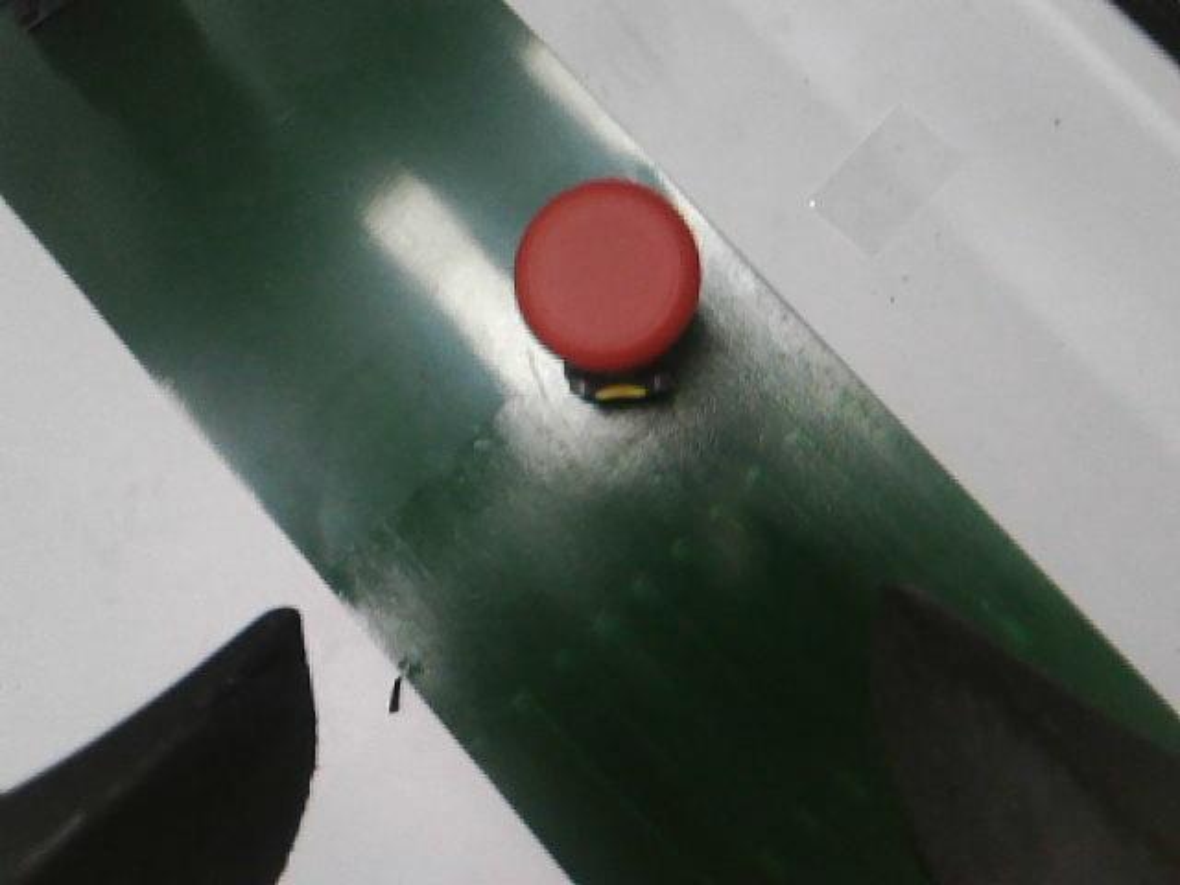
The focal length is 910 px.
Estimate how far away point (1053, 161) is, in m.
0.311
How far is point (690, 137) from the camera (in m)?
0.318
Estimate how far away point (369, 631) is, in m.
0.250
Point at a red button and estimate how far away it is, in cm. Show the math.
Position in the image: (609, 262)
Edge pixels: (542, 342), (674, 210)
Size in the image = √((674 − 542)² + (342 − 210)²) = 187 px
True size ≈ 4.0 cm
Distance from the camera = focal length × true size ÷ size in the image = 910 × 4.0 ÷ 187 = 19.5 cm
